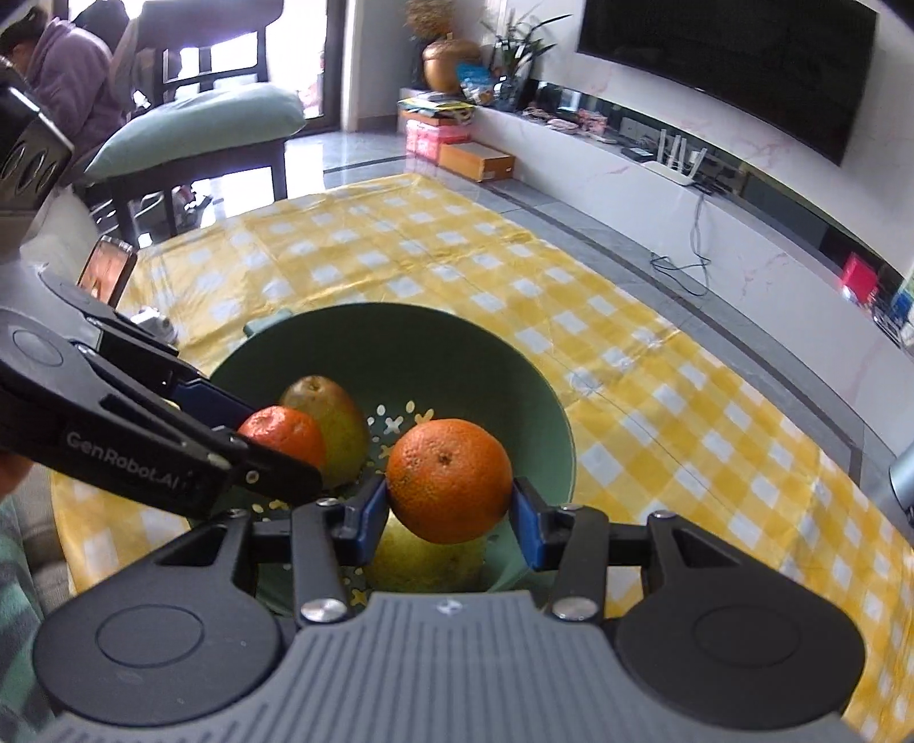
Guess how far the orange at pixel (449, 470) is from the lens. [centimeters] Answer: About 13.0 centimeters
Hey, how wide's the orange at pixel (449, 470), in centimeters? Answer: About 4.0 centimeters
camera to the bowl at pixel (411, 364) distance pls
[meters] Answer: About 0.283 meters
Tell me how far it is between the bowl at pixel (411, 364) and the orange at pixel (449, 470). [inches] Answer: About 6.3 inches
